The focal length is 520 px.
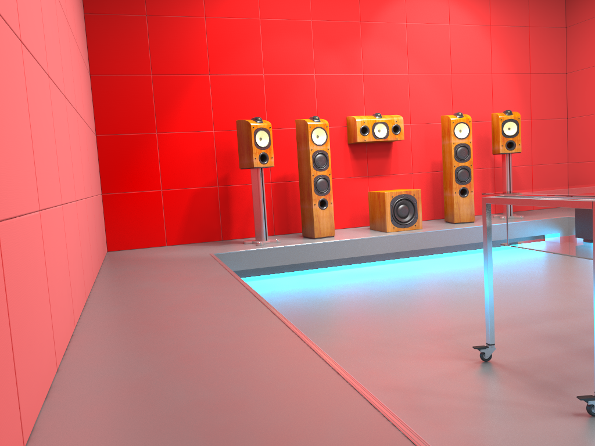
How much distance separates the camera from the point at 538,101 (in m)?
5.69

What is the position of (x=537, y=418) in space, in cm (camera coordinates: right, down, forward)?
(75, 62, 162)

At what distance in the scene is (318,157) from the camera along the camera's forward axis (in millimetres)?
4379

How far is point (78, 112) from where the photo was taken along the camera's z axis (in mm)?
3017

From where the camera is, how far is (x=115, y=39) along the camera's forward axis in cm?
435

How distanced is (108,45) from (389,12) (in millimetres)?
2664

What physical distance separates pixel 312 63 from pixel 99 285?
9.78 feet

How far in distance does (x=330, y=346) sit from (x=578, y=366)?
102 cm

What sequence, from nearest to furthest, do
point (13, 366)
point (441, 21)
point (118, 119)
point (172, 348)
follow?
point (13, 366) → point (172, 348) → point (118, 119) → point (441, 21)

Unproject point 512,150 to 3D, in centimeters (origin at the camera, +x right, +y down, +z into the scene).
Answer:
(207, -70, 497)

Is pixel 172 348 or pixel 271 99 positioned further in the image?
pixel 271 99

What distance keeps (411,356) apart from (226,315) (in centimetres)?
81

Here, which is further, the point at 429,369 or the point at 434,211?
the point at 434,211

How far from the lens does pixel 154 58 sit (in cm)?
446

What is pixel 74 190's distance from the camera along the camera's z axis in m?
2.49

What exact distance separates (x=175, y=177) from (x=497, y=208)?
344 centimetres

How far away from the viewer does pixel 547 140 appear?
18.9 ft

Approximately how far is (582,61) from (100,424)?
19.8 ft

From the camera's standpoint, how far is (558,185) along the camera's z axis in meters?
5.86

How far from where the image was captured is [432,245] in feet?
14.8

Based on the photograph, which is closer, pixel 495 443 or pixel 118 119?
pixel 495 443

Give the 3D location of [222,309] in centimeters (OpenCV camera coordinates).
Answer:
(-33, 38, 224)

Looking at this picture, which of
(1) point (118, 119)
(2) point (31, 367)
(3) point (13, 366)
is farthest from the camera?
(1) point (118, 119)
